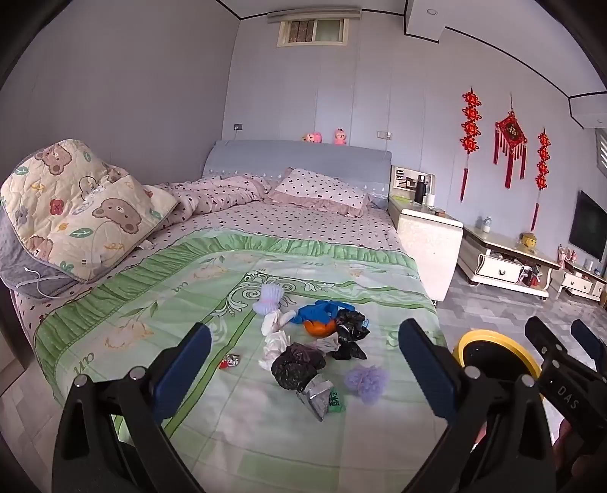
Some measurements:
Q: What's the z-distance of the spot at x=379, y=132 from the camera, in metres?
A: 2.139
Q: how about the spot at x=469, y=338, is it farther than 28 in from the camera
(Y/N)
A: N.
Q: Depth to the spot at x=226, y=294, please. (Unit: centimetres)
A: 58.8
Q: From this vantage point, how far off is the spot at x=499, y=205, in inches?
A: 78.3
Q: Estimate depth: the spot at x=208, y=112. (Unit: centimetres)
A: 216.5
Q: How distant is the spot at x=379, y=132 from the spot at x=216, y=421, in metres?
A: 2.628
